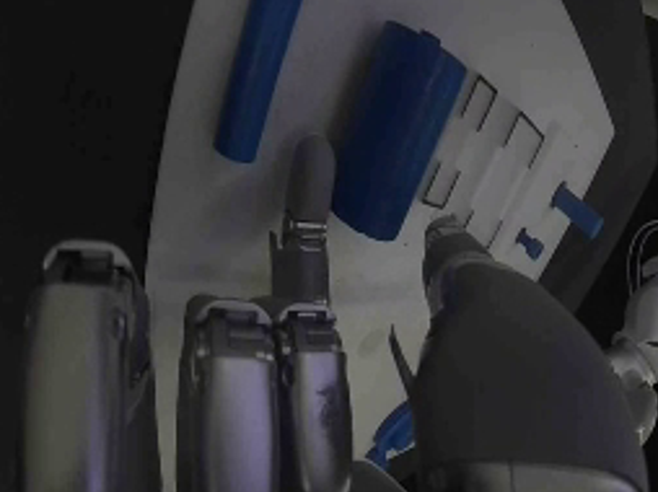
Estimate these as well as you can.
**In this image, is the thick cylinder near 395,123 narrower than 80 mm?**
Yes

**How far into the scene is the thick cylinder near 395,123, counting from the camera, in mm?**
The thick cylinder near 395,123 sits about 111 mm away.

